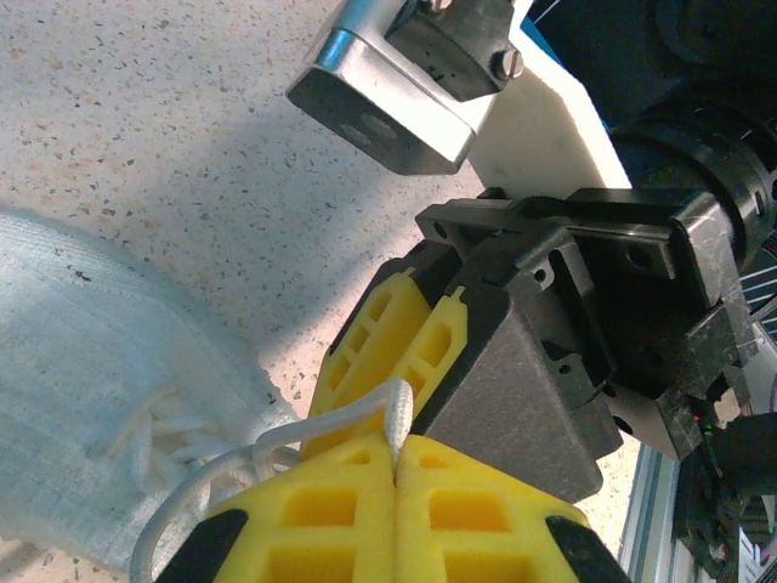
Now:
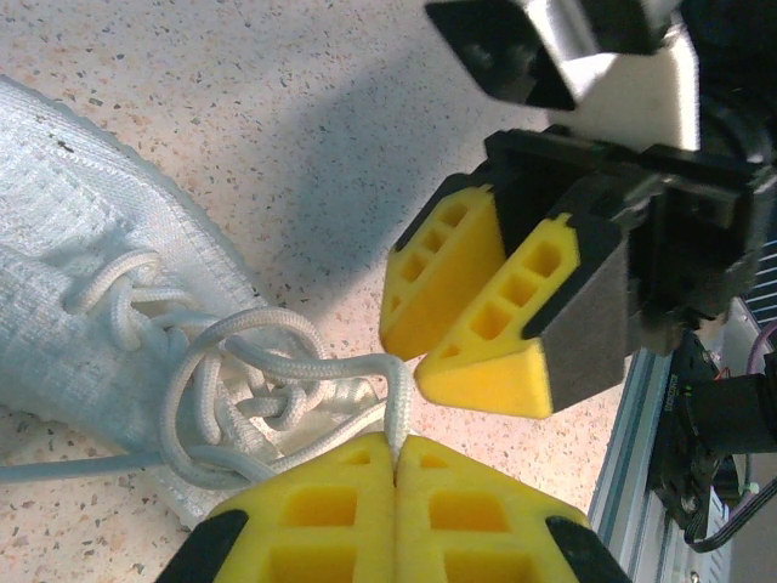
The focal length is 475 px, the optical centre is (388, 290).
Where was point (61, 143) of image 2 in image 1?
[79, 274]
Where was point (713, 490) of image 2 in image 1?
[741, 530]
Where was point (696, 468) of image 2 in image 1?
[722, 513]
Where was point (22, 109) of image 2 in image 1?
[41, 244]
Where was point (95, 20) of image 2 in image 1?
[106, 129]
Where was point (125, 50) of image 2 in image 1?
[135, 155]
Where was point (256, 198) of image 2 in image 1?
[267, 288]
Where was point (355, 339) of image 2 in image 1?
hidden
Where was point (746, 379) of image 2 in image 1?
[769, 416]
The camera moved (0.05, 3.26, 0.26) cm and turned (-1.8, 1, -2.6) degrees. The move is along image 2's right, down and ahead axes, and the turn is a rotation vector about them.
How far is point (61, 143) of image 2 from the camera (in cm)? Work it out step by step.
Same point in image 1: (79, 274)
Lens distortion: small
Corrected for the turn = (79, 274) rotated by (1.8, -1, 2.6) degrees = (68, 244)
Shift in y = 244 - 143 = 101 px
Pixels from centre = 244 - 290 = -46 px
Depth = (focal length * move down - pixels from centre * move ahead) / shift = (475 * 3.26 - (-46) * 0.26) / 101 = (1548.5 - (-11.96)) / 101 = 1560.46 / 101 = 15.5 cm
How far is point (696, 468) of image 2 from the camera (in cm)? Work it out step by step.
Same point in image 1: (722, 513)
Lens distortion: small
Corrected for the turn = (722, 513) rotated by (1.8, -1, 2.6) degrees = (695, 507)
Shift in y = 507 - 468 = 39 px
Pixels from centre = 507 - 290 = 217 px
Depth = (focal length * move down - pixels from centre * move ahead) / shift = (475 * 3.26 - 217 * 0.26) / 39 = (1548.5 - 56.42) / 39 = 1492.08 / 39 = 38.3 cm
